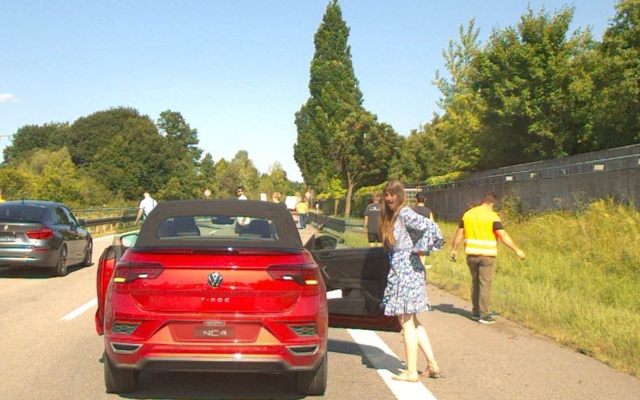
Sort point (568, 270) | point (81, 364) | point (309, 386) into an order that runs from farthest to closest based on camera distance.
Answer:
point (568, 270)
point (81, 364)
point (309, 386)

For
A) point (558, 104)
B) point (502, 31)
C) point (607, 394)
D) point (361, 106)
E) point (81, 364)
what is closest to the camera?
point (607, 394)

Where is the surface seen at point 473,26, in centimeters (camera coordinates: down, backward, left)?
(-778, -4390, -717)

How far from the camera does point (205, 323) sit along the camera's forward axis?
6.87 m

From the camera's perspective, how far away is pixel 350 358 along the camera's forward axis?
9.30 metres

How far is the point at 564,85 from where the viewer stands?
29.6 m

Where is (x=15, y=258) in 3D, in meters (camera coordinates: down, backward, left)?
(1.08, -17.26, 5.81)

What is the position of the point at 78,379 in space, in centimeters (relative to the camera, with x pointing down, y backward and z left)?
(149, -795, 211)

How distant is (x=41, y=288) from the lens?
1573 centimetres

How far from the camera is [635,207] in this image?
2104 cm

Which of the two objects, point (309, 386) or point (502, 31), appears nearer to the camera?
point (309, 386)

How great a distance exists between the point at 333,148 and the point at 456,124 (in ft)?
54.5

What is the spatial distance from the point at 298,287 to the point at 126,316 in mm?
1291

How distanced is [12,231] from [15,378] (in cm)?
1020

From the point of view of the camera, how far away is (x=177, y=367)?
678cm

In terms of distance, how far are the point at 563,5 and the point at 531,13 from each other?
1.08m

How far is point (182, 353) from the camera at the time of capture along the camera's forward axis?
666 cm

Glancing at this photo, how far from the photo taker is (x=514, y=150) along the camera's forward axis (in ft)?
111

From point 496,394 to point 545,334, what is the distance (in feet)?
12.9

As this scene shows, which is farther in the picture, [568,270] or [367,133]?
[367,133]

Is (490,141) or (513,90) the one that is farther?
(490,141)

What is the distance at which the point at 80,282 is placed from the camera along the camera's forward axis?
1712 centimetres

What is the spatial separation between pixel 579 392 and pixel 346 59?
5826cm
